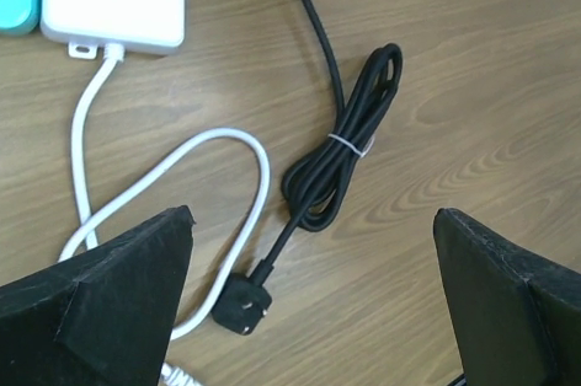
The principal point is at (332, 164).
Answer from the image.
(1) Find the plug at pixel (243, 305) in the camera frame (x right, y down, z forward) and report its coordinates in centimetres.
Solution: [-6.1, 9.7, 32.9]
